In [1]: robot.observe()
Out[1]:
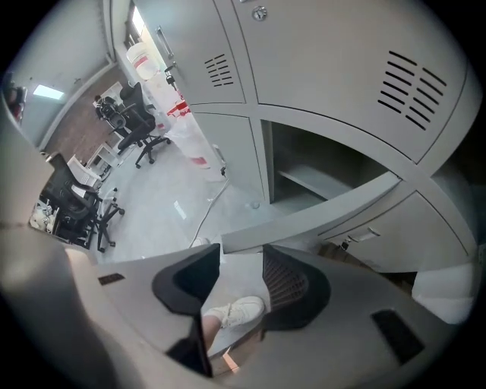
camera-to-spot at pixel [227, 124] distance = 29.5 cm
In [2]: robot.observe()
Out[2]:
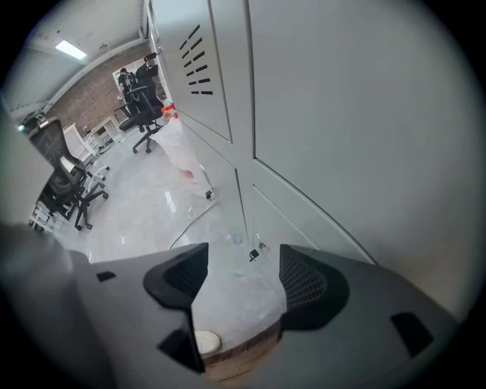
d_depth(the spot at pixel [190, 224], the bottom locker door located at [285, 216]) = 51.1 cm
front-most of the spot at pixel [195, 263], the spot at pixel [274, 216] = The spot at pixel [195, 263]
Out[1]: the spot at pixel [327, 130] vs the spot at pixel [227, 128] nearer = The spot at pixel [327, 130]
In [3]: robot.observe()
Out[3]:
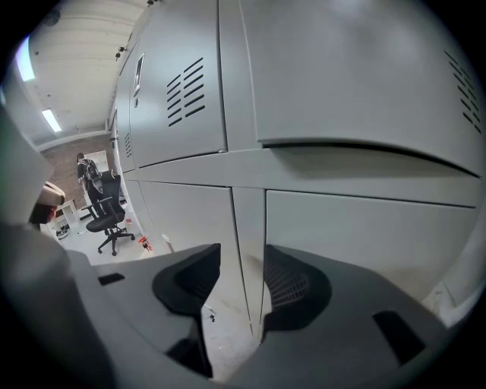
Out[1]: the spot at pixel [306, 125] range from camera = 15.5 cm
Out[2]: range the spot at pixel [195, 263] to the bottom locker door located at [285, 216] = 8.0 cm
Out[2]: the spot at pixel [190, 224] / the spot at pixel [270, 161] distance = 65.1 cm
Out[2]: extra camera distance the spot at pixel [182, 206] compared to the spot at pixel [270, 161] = 61.0 cm
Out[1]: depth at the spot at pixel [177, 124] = 47.0 cm
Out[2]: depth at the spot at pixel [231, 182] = 17.5 cm
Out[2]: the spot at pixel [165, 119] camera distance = 133.4 cm
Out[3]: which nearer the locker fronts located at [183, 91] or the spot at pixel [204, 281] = The spot at pixel [204, 281]
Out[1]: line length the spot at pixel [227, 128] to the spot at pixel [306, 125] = 23.0 cm
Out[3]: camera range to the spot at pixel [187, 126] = 10.4 cm
